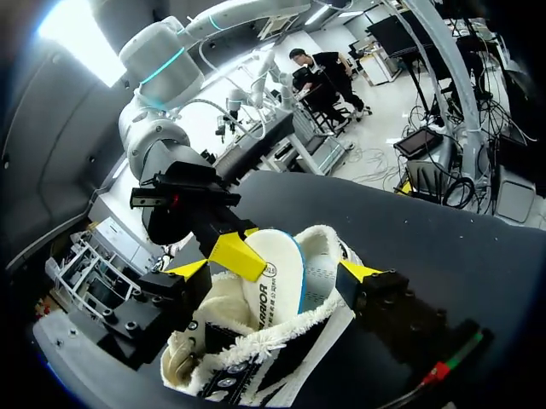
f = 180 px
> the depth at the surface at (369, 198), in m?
about 0.194 m
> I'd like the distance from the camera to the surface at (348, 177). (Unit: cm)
about 150.4 cm
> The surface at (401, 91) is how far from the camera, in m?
about 1.933 m
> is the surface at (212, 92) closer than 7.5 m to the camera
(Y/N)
Y
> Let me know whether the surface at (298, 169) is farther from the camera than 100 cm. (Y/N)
Y
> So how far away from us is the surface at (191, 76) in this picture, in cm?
about 21.1 cm
